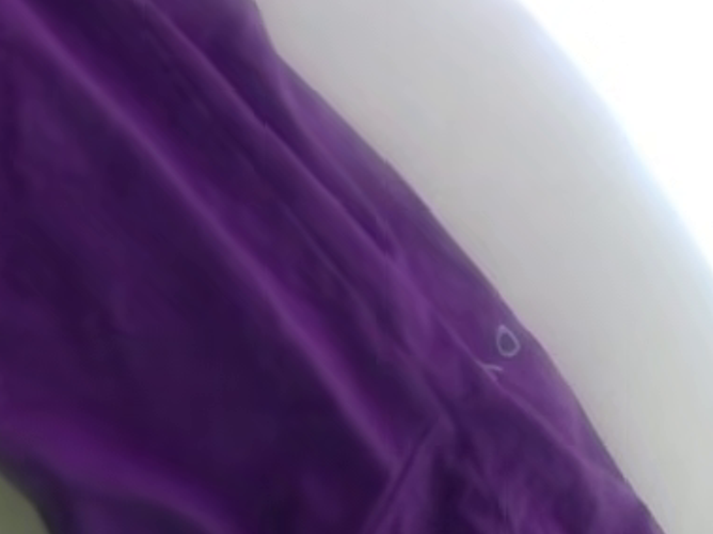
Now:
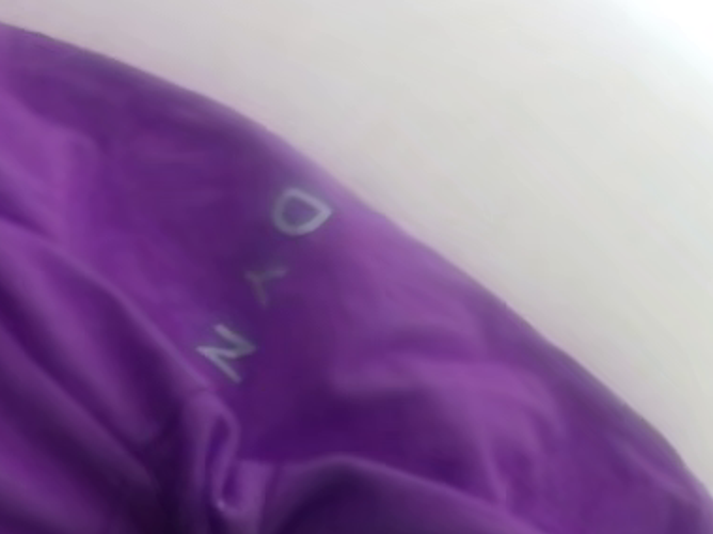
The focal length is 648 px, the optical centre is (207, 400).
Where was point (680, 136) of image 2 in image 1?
[681, 382]
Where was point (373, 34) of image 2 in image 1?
[537, 266]
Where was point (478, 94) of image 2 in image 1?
[583, 329]
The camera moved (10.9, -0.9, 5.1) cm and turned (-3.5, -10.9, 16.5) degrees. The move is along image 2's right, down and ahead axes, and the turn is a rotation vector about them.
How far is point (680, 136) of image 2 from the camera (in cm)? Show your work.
Match in image 1: (681, 382)
Lens distortion: too large to triangulate
Depth by eye: about 15.5 cm
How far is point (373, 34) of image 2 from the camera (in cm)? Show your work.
Match in image 1: (537, 266)
Lens distortion: too large to triangulate
Depth by eye: about 15.7 cm
